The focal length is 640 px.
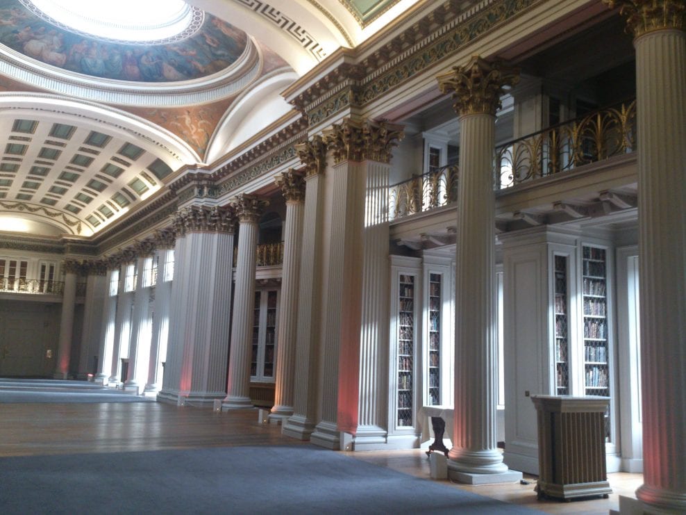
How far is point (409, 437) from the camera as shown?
1124cm

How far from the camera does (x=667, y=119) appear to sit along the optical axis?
6.27 meters

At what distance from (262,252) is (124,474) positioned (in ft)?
39.3

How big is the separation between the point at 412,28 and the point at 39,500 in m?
8.18

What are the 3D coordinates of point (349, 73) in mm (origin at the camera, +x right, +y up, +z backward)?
(120, 3347, -11625)

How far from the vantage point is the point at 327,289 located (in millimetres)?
11867

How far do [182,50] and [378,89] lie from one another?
8.82 m

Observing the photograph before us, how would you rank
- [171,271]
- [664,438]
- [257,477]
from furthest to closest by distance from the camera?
[171,271] → [257,477] → [664,438]

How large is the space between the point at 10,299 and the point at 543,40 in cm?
3170

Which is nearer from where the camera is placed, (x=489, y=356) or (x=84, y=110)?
(x=489, y=356)

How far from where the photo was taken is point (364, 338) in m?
11.1

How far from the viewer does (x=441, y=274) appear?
39.4ft

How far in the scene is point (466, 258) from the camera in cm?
868

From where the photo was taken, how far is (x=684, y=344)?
5.90 m

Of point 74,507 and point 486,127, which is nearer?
point 74,507

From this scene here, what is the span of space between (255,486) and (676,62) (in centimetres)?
641

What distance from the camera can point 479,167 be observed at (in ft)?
28.9

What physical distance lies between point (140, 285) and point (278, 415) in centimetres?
1294

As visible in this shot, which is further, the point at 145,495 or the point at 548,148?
the point at 548,148

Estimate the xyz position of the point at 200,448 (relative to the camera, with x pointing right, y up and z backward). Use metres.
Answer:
(-2.25, -3.01, -10.07)

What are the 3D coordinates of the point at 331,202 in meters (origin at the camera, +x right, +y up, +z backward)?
(-0.22, 1.04, -12.15)

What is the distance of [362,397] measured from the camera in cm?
1095

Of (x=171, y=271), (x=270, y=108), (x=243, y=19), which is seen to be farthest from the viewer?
(x=171, y=271)
